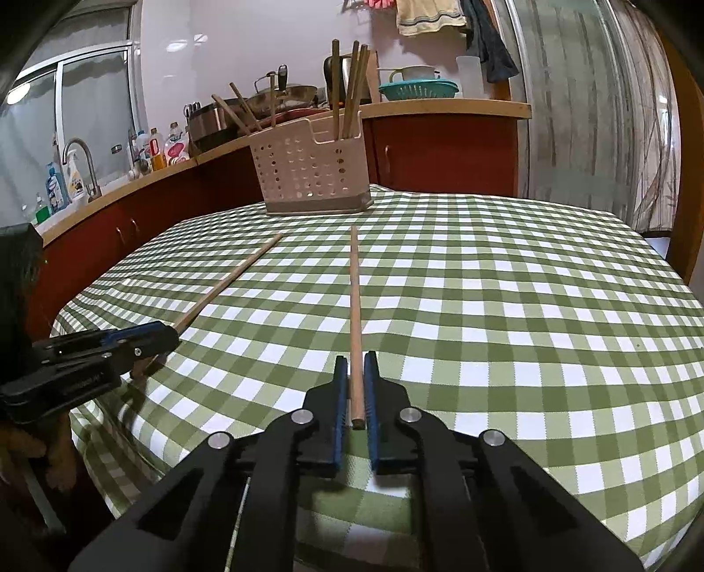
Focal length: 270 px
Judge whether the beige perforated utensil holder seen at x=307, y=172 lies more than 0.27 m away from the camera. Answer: Yes
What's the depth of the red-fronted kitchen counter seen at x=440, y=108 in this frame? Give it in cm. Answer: Roughly 49.6 cm
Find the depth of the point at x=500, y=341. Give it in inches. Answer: Roughly 5.3 in
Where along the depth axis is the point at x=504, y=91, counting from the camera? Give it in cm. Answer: Roughly 73.2 cm
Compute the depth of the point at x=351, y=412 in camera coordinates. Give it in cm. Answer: Roughly 10.9 cm
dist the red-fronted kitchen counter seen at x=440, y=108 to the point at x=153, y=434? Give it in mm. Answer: Roughly 722 mm
